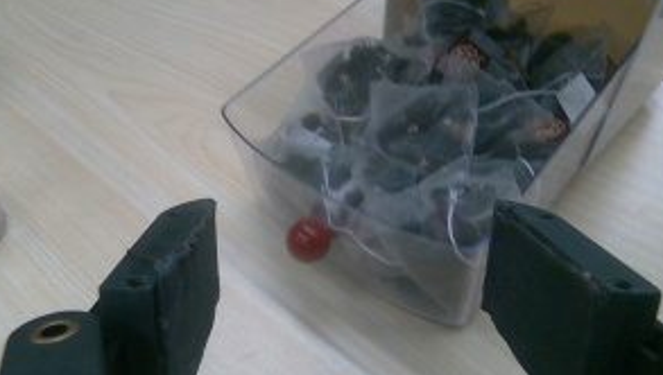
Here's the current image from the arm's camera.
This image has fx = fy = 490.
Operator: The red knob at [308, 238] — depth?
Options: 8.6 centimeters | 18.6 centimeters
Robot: 18.6 centimeters
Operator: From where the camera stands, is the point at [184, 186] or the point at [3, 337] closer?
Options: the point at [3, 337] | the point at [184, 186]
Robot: the point at [3, 337]
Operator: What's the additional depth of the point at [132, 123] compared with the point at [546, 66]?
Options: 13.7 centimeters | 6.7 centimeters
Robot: 6.7 centimeters
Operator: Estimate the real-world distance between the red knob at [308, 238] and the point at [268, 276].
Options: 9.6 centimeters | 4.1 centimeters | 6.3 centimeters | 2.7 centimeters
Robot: 4.1 centimeters
